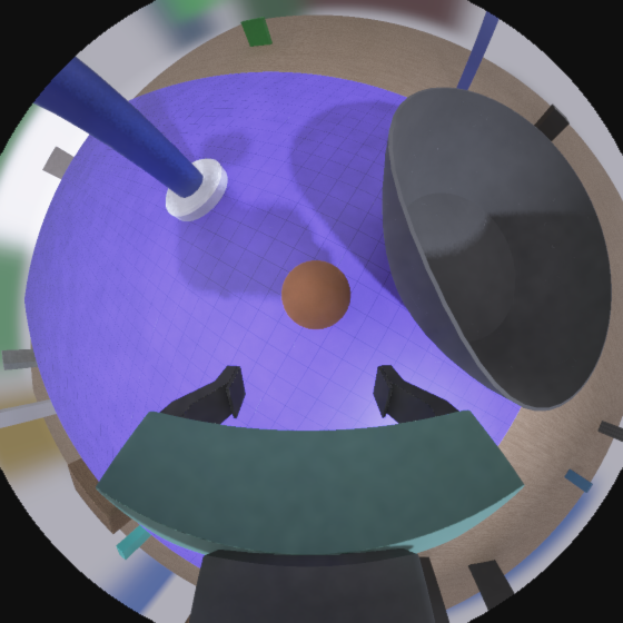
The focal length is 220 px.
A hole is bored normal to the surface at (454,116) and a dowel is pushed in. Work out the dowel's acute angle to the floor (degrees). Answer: ~7°.
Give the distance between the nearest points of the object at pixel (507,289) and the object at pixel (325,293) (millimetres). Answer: ~34 mm.
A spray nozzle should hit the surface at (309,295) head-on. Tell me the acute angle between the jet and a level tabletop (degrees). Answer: ~82°.
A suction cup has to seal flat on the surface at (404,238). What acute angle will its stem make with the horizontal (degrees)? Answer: ~3°.
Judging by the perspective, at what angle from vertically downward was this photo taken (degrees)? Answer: ~7°.
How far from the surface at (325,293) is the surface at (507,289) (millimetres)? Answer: ~214 mm.
